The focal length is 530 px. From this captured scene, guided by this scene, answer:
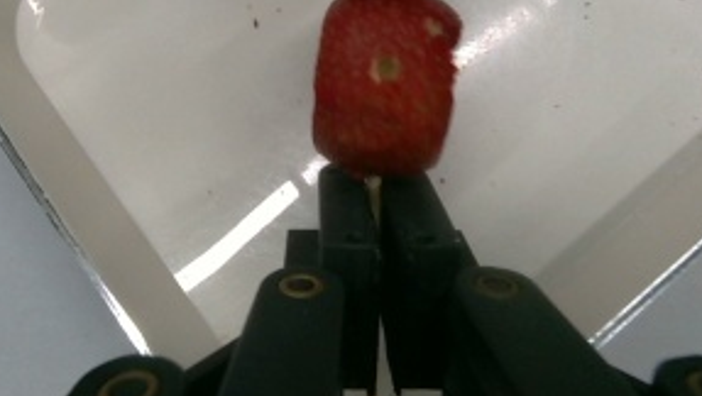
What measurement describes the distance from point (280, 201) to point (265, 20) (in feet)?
0.143

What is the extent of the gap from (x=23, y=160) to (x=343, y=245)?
67mm

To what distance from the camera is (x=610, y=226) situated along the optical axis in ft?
0.382

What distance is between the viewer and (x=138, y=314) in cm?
10.1

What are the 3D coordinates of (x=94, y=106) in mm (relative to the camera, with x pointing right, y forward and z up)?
(-60, 118, 21)

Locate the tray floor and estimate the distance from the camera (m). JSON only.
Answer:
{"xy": [160, 37], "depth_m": 0.121}

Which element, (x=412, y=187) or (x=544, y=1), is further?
(x=544, y=1)

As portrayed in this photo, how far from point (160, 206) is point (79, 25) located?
50 mm

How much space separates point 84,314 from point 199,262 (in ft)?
0.091

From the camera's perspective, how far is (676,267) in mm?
118

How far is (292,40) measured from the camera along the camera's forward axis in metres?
0.121

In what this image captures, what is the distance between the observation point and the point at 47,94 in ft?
0.389

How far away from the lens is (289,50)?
12.1cm

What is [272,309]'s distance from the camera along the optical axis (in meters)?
0.067

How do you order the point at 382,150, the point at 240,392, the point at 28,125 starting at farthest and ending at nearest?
the point at 28,125, the point at 382,150, the point at 240,392

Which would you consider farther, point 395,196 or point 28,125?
point 28,125

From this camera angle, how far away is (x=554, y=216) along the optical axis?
116 millimetres

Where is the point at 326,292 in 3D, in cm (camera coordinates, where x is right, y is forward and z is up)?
(-0.3, 7.1, -1.2)
